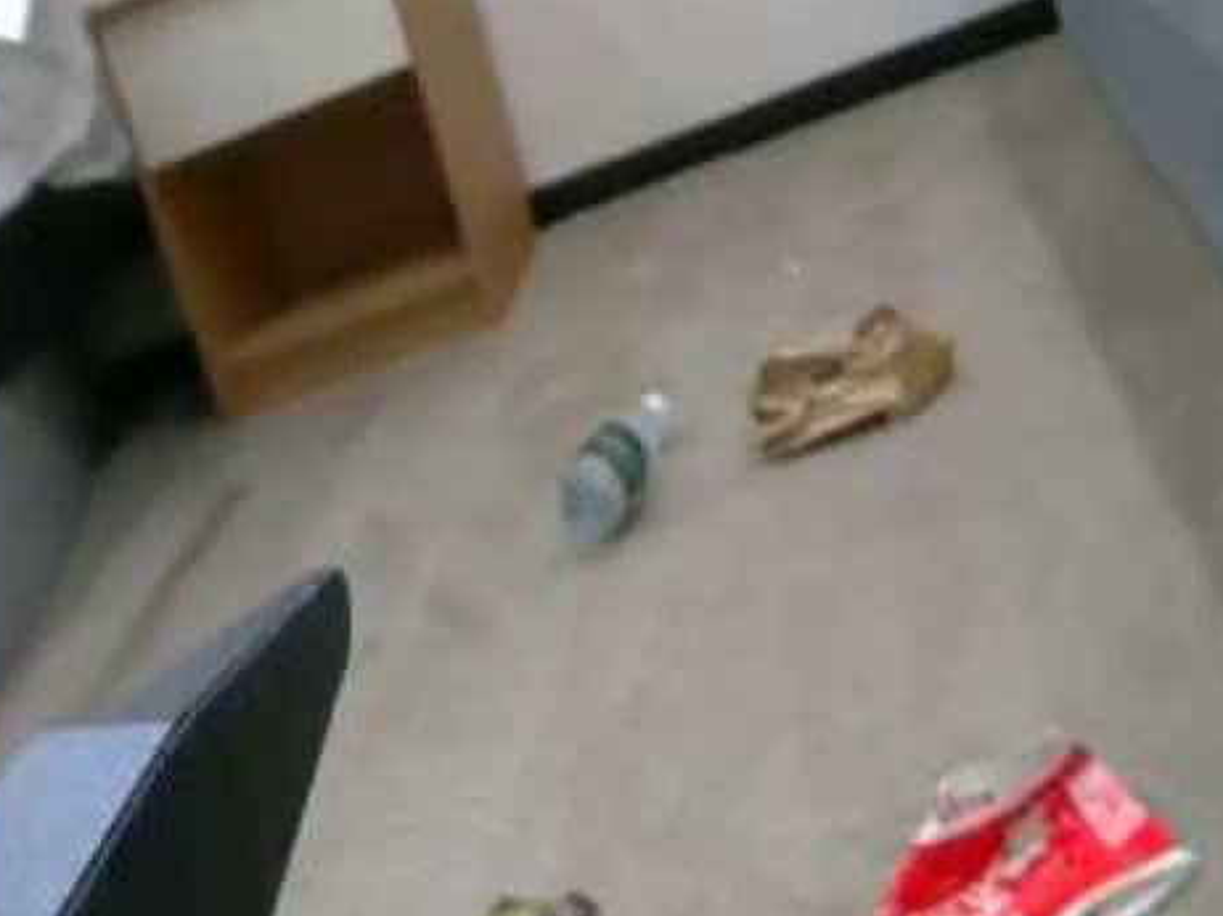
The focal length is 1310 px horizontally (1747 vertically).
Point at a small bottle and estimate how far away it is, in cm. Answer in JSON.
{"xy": [604, 485], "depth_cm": 110.5}
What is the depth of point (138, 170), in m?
1.668
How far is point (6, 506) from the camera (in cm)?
141.3
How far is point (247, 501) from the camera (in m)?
1.510
